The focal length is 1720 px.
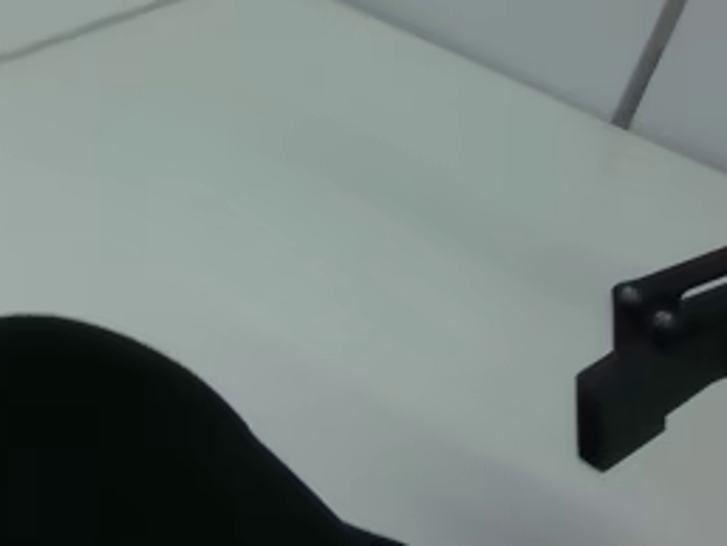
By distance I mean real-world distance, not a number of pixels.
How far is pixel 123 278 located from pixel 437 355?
10.6 cm

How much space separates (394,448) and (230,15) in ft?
1.104

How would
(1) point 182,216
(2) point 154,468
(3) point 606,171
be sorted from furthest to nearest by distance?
1. (3) point 606,171
2. (1) point 182,216
3. (2) point 154,468

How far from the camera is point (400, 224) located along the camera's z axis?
65.0 cm

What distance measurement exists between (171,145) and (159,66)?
3.05 inches

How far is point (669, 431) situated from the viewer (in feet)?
1.894

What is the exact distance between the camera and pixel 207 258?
1.863ft

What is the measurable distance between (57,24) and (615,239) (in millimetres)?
245

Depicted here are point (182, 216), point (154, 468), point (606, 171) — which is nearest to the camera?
point (154, 468)

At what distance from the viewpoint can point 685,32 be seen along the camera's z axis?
2.693ft

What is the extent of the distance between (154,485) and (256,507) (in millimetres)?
26

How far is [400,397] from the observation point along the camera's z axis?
53.4 centimetres

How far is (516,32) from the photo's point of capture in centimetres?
84.8

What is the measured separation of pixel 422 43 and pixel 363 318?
30.8 centimetres

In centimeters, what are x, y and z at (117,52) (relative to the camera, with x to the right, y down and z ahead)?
(-10.1, -9.1, 70.0)

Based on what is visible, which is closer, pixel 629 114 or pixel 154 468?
pixel 154 468

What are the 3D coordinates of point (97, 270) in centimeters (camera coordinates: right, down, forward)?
(-8.3, 0.0, 53.5)

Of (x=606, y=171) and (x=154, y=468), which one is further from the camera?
(x=606, y=171)

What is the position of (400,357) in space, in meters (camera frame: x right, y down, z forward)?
(0.011, 0.027, 0.556)

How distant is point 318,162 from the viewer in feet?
2.213

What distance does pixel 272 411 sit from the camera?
0.498m

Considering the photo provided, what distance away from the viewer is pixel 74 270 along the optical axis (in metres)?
0.529

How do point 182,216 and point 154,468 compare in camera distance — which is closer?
point 154,468
